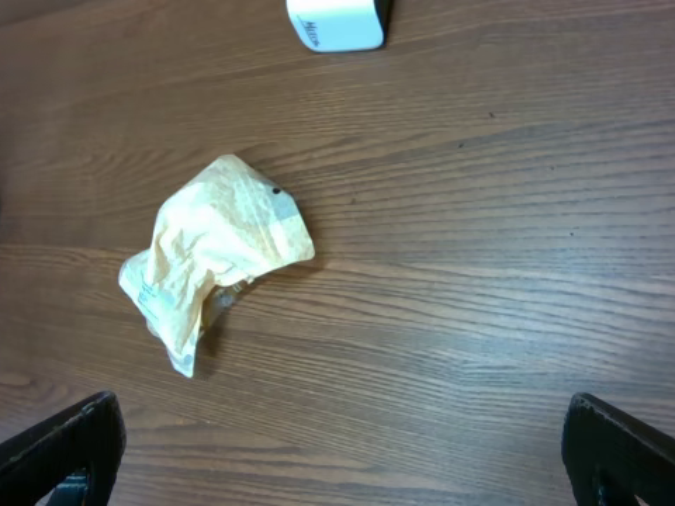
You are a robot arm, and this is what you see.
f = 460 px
Operator: What's the camera's distance to point [532, 325], in inches? Reply in plain English.
Robot: Roughly 13.2 inches.
Operator: How far does point [414, 430] lie from the point of view of this shot, in inches? Reply in plain English.
Robot: I'd estimate 13.9 inches.
Operator: Length of the straight line joining point [414, 430] and point [443, 219], in inches? Reply in plain English.
Robot: Best guess: 6.7 inches.
Operator: What's the camera depth reading for point [582, 239], in inches? Reply in plain English.
Robot: It's 13.2 inches away.
Operator: Estimate the camera's range to point [280, 368]. In inches, please. Reply in plain English.
Robot: Maybe 16.2 inches.
